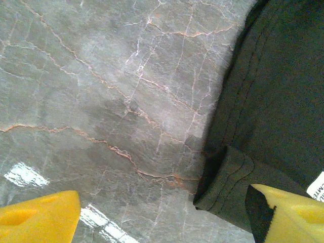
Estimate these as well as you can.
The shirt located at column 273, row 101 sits 0.113 meters from the gripper's fingertips.
